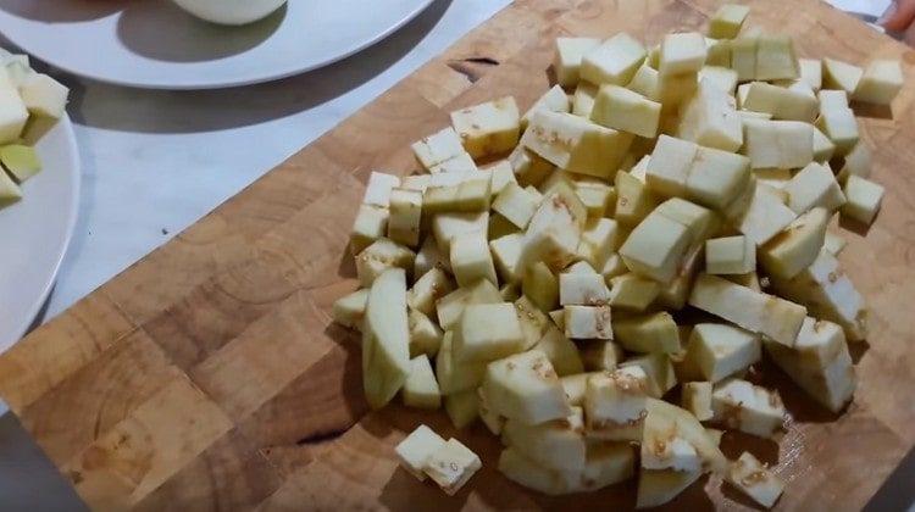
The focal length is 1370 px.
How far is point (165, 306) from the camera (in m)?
0.486
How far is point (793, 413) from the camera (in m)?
0.476
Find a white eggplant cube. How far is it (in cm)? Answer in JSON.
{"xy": [576, 143], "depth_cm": 49.9}
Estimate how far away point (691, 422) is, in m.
0.454
